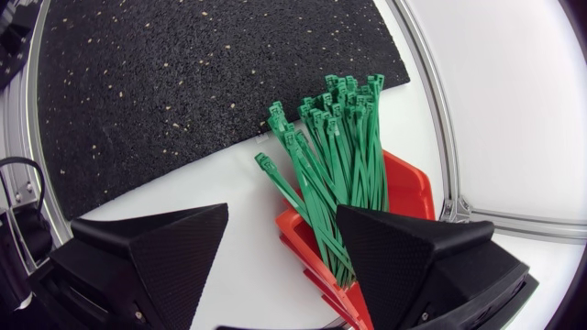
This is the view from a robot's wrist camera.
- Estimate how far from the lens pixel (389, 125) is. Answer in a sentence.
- Pixel (389, 125) is at a depth of 32.0 centimeters.
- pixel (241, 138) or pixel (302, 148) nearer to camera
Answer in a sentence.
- Between pixel (302, 148) and pixel (241, 138), the nearer to the camera turns out to be pixel (302, 148).
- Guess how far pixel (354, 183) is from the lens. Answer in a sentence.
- The depth of pixel (354, 183) is 18.8 centimeters.
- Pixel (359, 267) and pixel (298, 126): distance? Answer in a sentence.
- The real-world distance between pixel (359, 267) and pixel (298, 126) is approximately 18.9 centimeters.
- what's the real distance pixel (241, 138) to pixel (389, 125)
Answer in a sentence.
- Pixel (241, 138) and pixel (389, 125) sit about 24.7 centimeters from each other.
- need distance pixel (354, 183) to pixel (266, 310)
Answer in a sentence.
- From pixel (354, 183) to pixel (266, 310) it is 22.6 centimeters.
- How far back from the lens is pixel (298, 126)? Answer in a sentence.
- Pixel (298, 126) sits 24.9 centimeters from the camera.
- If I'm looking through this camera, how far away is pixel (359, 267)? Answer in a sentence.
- Measured from the camera, pixel (359, 267) is 8.1 centimeters away.
